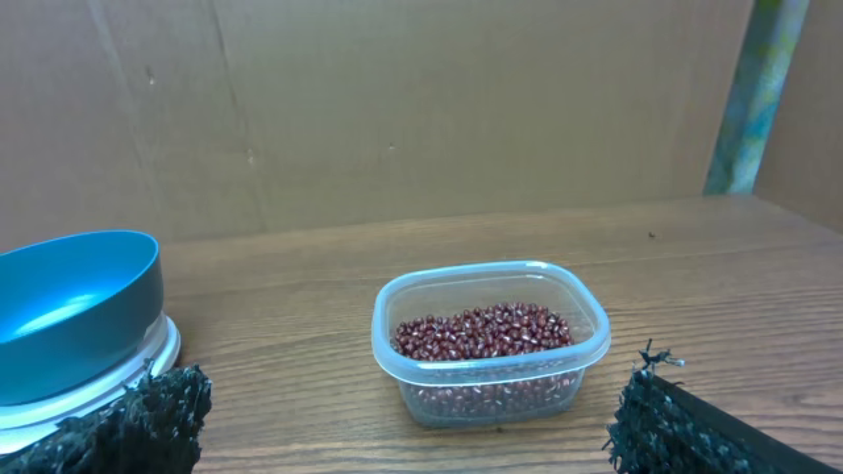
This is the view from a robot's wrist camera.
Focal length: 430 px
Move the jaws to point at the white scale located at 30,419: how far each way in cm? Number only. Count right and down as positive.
-26.3, +16.3

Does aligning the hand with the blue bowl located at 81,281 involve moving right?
No.

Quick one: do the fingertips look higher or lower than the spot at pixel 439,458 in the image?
Higher.

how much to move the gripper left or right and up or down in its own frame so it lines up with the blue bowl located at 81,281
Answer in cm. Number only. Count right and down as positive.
-31.2, +13.0

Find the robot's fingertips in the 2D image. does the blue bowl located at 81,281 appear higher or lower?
Higher.

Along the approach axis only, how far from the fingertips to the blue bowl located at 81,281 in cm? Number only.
26.4

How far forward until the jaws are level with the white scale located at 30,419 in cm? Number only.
13.7

